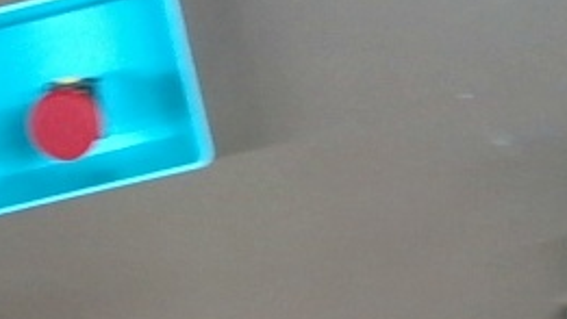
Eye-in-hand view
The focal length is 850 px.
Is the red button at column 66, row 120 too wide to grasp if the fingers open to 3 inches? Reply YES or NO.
NO.
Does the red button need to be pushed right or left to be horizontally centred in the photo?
Right.
